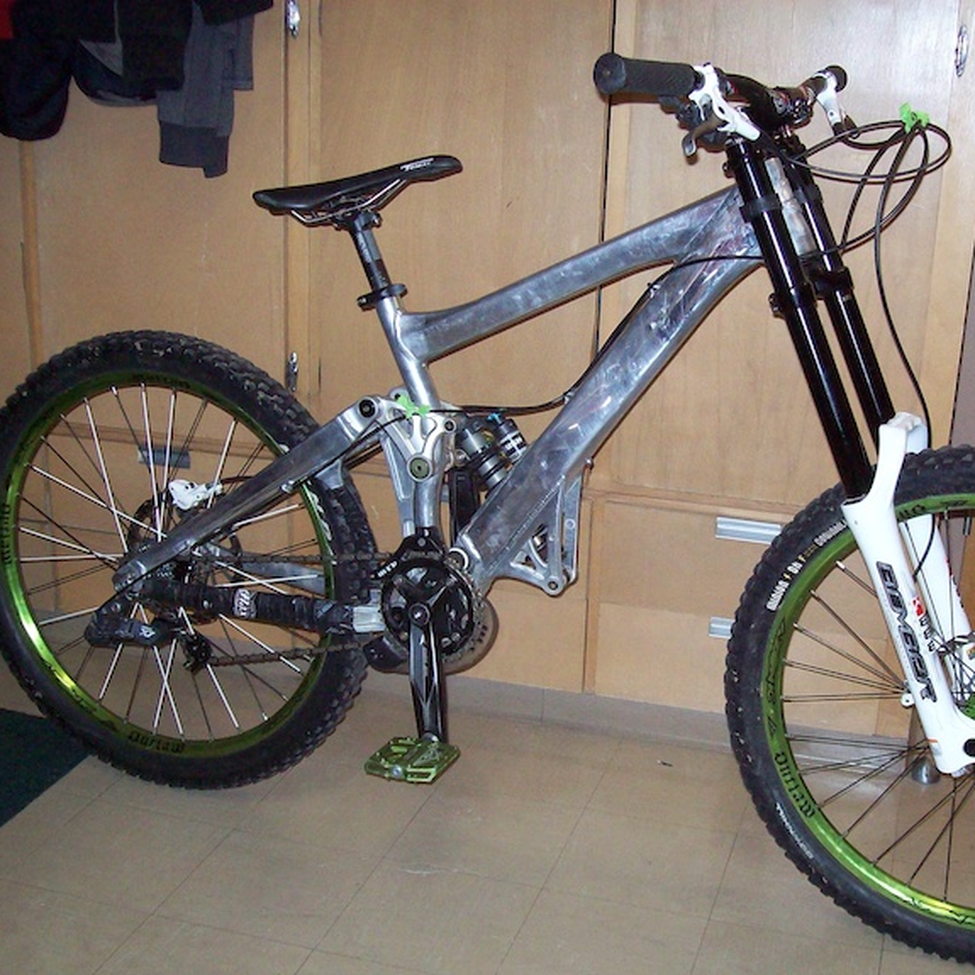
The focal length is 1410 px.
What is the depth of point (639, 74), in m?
1.363
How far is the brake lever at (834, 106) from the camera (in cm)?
186.7
